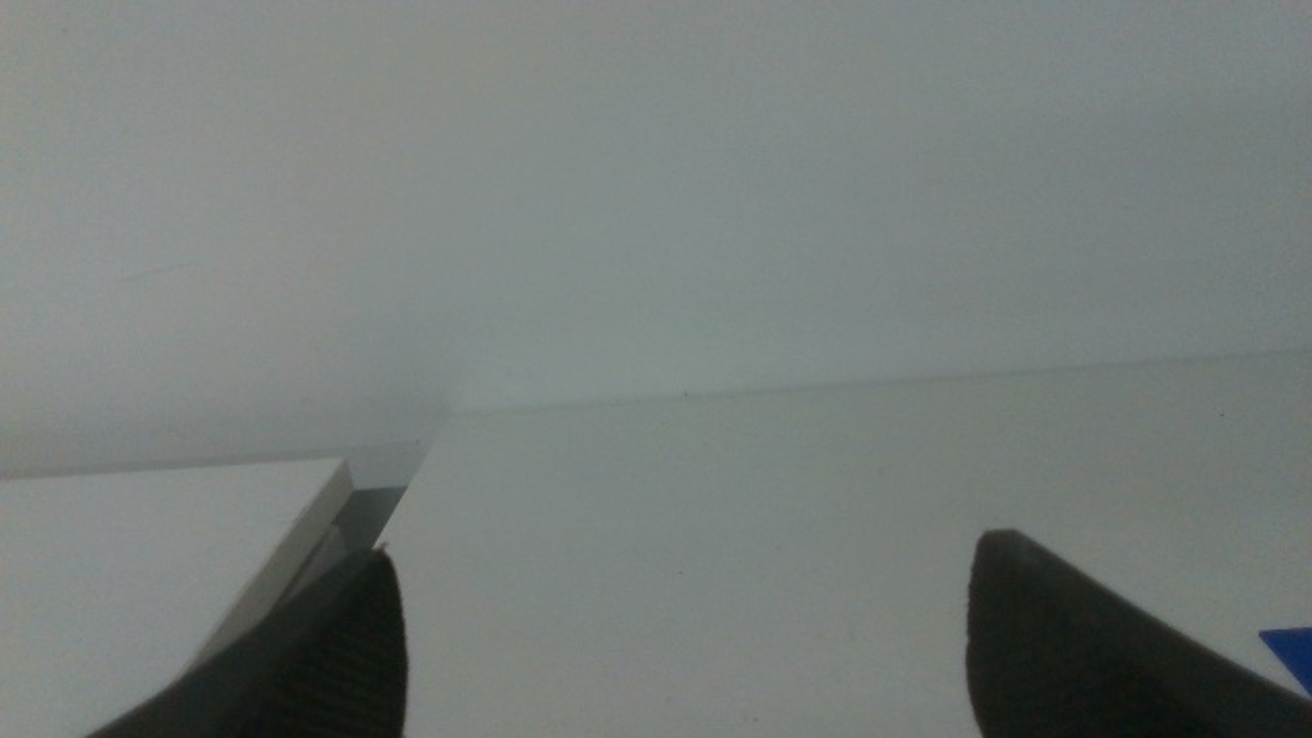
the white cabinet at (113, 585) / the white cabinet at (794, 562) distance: 14.5 inches
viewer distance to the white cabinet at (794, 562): 18.1 inches
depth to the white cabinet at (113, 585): 19.9 inches
